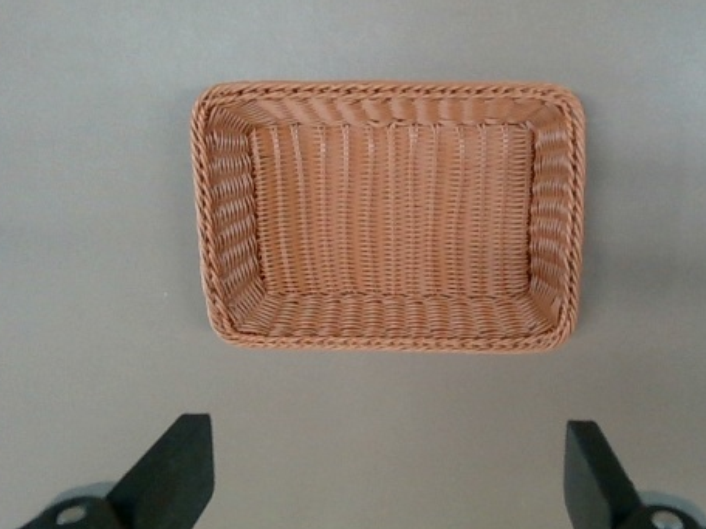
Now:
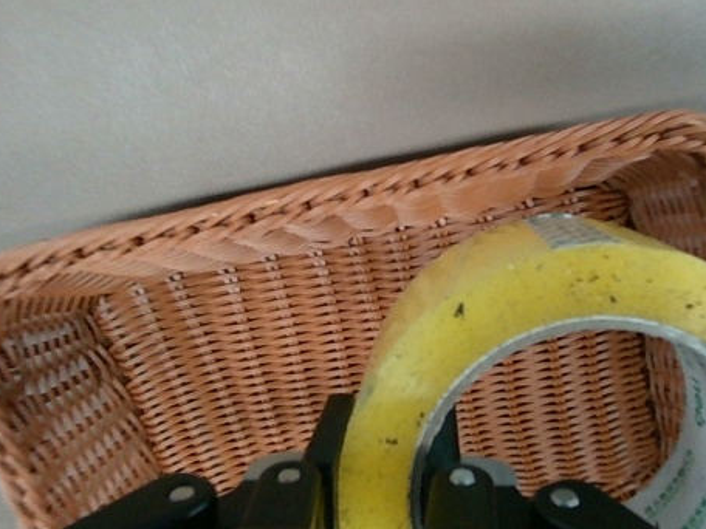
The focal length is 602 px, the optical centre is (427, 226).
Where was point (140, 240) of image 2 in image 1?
[295, 90]
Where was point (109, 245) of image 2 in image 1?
[281, 89]
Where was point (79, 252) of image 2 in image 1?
[267, 90]
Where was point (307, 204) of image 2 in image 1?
[376, 90]
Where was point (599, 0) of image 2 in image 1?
[537, 31]
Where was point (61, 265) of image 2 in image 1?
[256, 95]
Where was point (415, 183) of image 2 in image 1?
[427, 91]
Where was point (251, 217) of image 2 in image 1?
[349, 90]
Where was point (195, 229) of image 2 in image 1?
[322, 91]
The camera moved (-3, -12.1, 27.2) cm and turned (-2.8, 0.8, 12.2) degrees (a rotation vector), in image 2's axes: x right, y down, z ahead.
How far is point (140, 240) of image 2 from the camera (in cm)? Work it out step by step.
Same point in image 1: (295, 90)
Lens distortion: small
Corrected for the turn = (295, 90) rotated by (2.8, -0.8, -12.2) degrees = (255, 91)
Shift in y = 91 - 240 = -149 px
Pixels from centre = 91 - 226 = -135 px
Depth = (focal length * move down - pixels from centre * move ahead) / shift = (602 * (-12.1) - (-135) * 27.2) / (-149) = (-7284.2 - (-3672)) / (-149) = -3612.2 / (-149) = 24.2 cm
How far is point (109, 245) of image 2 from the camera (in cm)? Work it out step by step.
Same point in image 1: (281, 89)
Lens distortion: small
Corrected for the turn = (281, 89) rotated by (2.8, -0.8, -12.2) degrees = (241, 93)
Shift in y = 93 - 245 = -152 px
Pixels from centre = 93 - 226 = -133 px
Depth = (focal length * move down - pixels from centre * move ahead) / shift = (602 * (-12.1) - (-133) * 27.2) / (-152) = (-7284.2 - (-3617.6)) / (-152) = -3666.6 / (-152) = 24.1 cm
